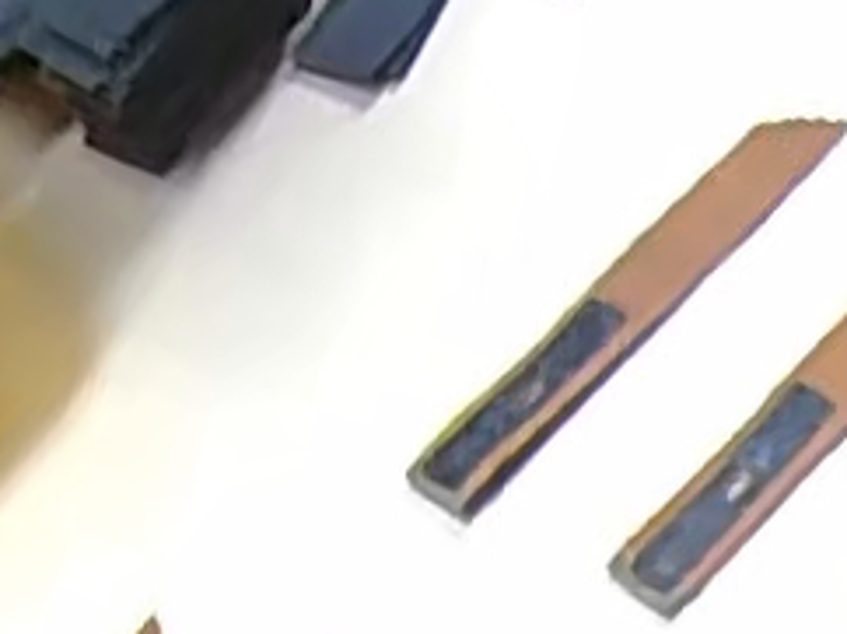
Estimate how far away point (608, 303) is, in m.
0.41
